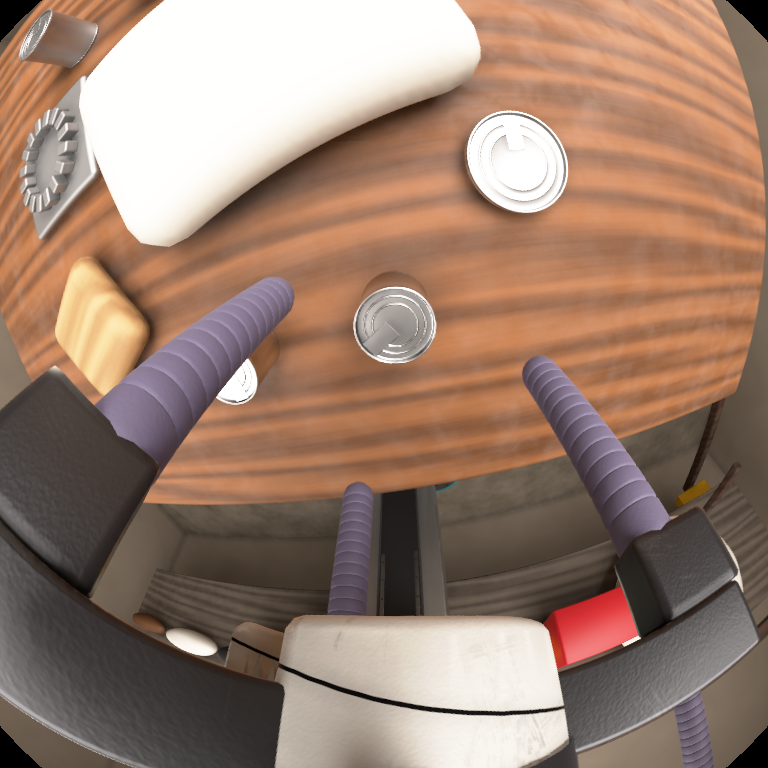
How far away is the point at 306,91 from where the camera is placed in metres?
0.116

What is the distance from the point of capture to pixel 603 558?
2.705 feet

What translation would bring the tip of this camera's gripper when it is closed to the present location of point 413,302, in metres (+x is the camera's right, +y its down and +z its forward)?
(0.016, -0.060, 0.063)

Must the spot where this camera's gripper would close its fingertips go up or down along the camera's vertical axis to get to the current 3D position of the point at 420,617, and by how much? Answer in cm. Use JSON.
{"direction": "down", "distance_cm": 2.7}

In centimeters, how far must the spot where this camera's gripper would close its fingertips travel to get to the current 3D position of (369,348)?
8.7

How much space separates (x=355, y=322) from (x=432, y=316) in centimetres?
5.3

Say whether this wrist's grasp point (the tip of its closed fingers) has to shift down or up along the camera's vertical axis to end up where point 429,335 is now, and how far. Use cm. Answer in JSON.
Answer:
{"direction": "up", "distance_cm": 3.9}

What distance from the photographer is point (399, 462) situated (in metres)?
0.360

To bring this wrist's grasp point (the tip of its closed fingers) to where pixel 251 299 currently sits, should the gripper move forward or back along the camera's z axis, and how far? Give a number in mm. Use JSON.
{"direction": "back", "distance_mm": 58}

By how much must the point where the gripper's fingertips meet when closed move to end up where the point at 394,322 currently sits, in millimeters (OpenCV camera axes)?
(3, -47, 72)

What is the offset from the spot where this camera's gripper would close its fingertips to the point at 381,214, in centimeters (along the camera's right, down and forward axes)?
(-0.6, -14.0, 8.1)

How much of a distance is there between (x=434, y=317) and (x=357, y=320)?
0.174 feet

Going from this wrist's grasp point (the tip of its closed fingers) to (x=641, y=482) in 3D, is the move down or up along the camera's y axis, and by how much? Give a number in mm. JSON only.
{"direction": "down", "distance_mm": 21}

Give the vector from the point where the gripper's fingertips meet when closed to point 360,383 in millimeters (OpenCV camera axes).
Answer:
(-27, -5, 163)

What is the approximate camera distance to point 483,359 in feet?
0.942

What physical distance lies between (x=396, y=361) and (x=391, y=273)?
2.94 inches

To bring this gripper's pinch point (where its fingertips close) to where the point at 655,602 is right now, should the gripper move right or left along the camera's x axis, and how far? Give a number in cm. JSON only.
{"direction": "right", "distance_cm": 5.2}

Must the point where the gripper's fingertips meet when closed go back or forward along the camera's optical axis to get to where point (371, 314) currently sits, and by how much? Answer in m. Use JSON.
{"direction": "forward", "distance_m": 0.069}

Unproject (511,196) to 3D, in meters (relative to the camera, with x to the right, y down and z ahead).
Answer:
(0.100, -0.147, 0.198)

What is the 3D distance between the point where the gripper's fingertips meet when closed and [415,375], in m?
0.160
